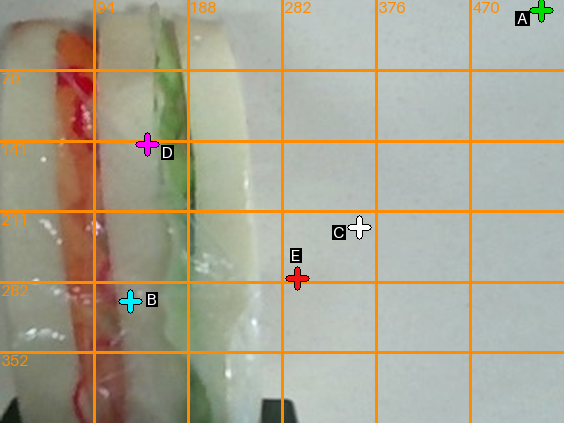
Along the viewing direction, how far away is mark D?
5.2 inches
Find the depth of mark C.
7.8 inches
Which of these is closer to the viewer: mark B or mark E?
mark B
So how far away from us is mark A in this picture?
7.4 inches
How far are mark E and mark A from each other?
3.5 inches
